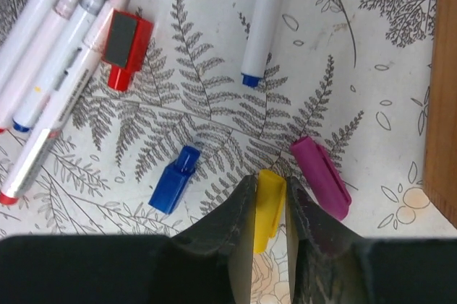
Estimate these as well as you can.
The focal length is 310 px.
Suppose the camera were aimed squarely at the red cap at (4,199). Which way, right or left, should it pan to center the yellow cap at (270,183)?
right

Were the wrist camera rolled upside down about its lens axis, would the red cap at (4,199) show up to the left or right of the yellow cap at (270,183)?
right

